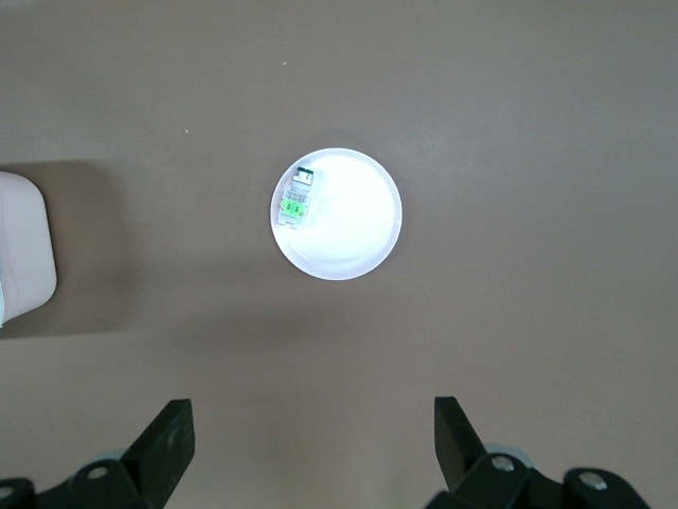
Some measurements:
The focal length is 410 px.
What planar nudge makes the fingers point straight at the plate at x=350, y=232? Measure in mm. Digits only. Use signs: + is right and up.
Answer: [27, 43]
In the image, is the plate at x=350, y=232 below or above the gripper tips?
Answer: above
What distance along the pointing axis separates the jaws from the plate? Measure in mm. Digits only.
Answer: 437
